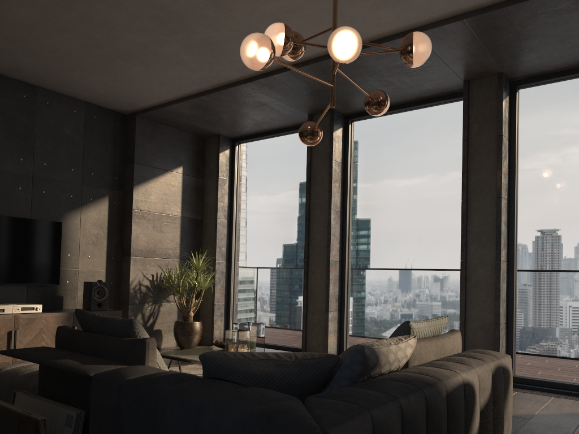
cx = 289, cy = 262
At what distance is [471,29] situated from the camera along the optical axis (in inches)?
157

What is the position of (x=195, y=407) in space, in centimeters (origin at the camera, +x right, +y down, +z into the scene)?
(-30, 47, 160)

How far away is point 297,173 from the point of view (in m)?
6.60

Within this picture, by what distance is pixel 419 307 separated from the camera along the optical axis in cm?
549

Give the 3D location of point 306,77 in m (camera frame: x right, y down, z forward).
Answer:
(0.17, -1.87, 5.03)

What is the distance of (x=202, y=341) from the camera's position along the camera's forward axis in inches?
282

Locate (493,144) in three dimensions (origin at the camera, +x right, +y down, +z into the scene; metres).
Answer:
(1.97, -1.14, 4.82)

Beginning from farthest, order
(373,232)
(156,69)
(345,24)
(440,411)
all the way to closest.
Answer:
1. (373,232)
2. (156,69)
3. (345,24)
4. (440,411)

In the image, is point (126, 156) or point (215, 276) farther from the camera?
point (215, 276)

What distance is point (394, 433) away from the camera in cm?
160

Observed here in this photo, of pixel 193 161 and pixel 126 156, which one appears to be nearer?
pixel 126 156

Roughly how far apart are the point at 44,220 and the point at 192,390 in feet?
15.6

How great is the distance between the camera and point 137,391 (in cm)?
179

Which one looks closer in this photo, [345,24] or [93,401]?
[93,401]

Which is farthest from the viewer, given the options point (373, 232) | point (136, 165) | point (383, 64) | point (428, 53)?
point (136, 165)

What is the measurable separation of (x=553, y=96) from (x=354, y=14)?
222cm

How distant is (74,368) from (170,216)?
491cm

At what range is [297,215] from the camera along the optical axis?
657 centimetres

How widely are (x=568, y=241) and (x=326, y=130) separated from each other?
2.91 metres

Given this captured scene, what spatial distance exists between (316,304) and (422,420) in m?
4.22

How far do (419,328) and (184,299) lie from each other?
447cm

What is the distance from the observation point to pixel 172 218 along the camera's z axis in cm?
684

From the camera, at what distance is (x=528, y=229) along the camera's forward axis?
4.85m
